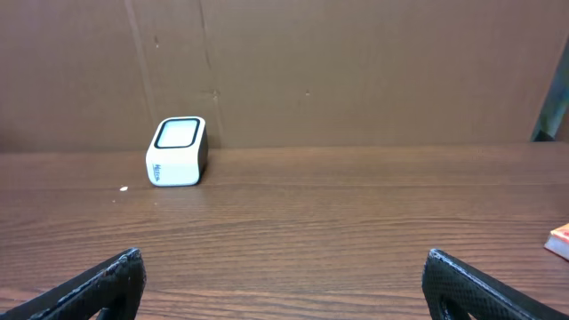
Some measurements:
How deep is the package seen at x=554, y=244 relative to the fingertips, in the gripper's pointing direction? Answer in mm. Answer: The package seen at x=554, y=244 is 192 mm ahead.
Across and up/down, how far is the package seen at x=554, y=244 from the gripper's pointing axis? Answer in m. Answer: The gripper should go 0.316 m right and 0.158 m down.
